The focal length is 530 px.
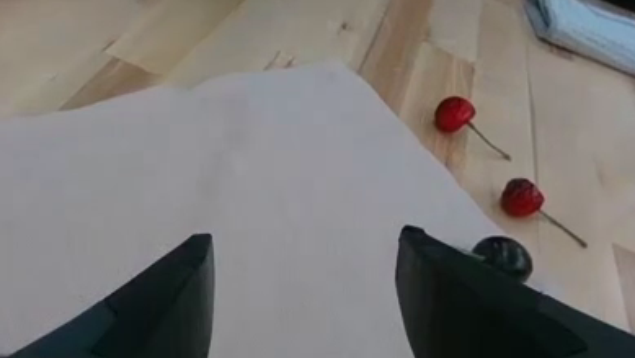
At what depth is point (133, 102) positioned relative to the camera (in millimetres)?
264

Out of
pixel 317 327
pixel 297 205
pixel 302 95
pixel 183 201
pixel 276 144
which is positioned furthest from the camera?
pixel 302 95

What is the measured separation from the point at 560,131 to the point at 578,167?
0.038m

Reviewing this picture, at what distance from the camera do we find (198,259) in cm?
8.9

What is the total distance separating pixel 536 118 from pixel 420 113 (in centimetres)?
9.8

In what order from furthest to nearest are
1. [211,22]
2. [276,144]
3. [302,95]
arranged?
[211,22] → [302,95] → [276,144]

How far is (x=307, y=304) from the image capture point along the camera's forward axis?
0.705ft

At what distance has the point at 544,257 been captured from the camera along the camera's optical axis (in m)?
0.288

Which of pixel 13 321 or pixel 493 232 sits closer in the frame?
pixel 13 321

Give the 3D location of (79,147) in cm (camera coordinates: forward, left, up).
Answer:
(23.1, 11.0, 1.4)

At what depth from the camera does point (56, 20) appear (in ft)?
0.958

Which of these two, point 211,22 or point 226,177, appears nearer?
point 226,177

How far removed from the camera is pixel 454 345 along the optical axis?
0.278 ft

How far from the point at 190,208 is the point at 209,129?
55 millimetres

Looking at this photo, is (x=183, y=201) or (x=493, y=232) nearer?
(x=183, y=201)

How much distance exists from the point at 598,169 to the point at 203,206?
273mm

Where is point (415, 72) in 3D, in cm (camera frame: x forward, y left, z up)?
(38.3, -6.8, 7.5)

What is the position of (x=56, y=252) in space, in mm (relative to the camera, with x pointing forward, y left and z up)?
(192, 100, -28)

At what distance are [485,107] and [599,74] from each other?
17.1cm

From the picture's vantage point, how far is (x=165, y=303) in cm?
7.2

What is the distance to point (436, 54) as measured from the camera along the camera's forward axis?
1.361ft

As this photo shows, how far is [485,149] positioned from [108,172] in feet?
0.749

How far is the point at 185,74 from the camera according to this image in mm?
297
